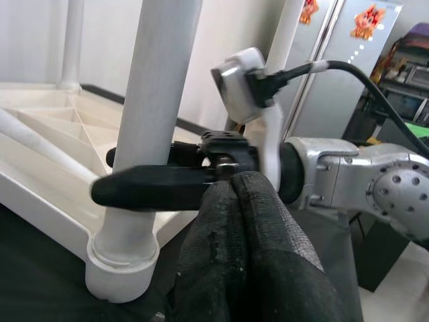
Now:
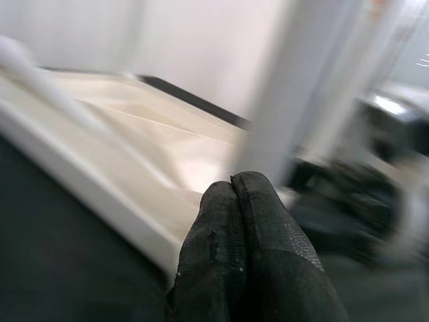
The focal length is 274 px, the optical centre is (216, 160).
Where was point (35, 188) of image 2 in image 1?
out of view
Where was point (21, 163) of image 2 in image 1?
out of view
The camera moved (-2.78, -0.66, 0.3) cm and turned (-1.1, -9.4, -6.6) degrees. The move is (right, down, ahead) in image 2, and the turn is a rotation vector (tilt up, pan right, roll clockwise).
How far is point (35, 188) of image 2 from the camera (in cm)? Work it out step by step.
Match in image 1: out of view, so can't triangulate
Estimated depth ≈ 24.6 cm
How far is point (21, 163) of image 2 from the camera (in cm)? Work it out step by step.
Match in image 1: out of view, so can't triangulate
Estimated depth ≈ 27.1 cm
